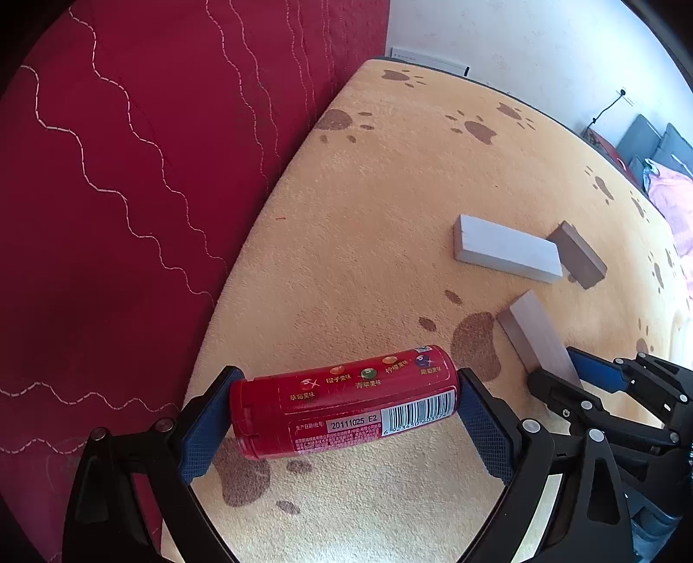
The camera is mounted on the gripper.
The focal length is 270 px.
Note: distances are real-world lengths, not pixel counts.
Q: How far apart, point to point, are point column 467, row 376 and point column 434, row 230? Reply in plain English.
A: ~11.0 centimetres
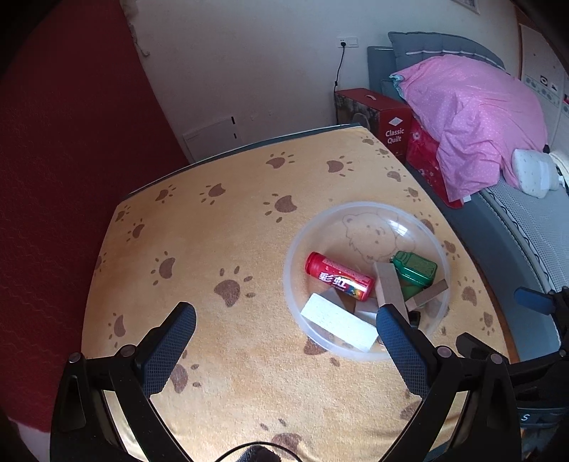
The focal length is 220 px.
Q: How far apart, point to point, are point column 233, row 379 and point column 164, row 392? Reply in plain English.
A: ~12.1 centimetres
